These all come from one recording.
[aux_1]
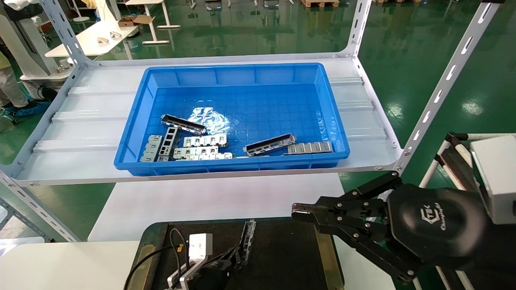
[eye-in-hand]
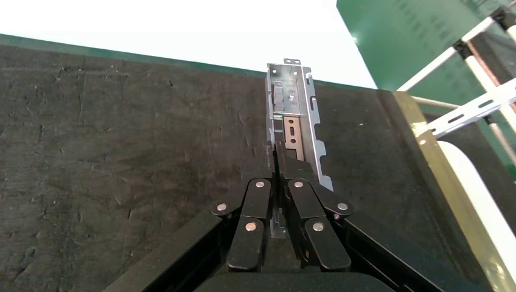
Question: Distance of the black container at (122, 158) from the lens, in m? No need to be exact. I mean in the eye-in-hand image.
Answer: About 0.17 m

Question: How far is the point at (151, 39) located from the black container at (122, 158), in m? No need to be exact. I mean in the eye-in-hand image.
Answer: About 0.20 m

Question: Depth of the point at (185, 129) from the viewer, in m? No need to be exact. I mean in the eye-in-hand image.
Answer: About 0.20 m

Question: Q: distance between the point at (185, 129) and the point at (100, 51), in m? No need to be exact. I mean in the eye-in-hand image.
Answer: About 0.09 m

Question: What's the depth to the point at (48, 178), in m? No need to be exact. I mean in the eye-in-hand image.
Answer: About 0.15 m

